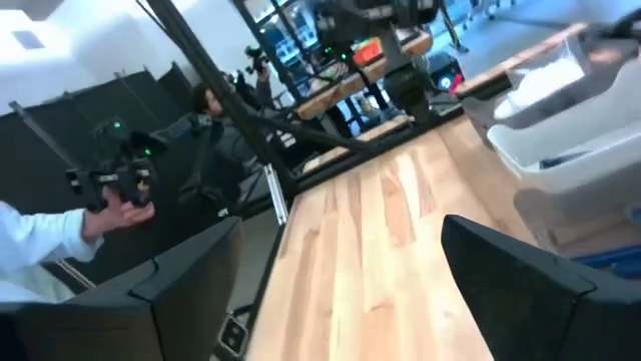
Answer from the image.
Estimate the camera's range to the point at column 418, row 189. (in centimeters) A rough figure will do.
The camera is 56 cm from the point at column 418, row 189.
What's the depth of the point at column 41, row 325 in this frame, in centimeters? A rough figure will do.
I'd estimate 4 cm.
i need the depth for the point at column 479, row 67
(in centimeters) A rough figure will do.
Roughly 297 cm from the viewpoint.
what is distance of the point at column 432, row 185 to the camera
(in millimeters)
It's 548 mm away.
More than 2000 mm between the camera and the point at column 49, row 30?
yes
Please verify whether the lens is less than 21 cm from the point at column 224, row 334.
no
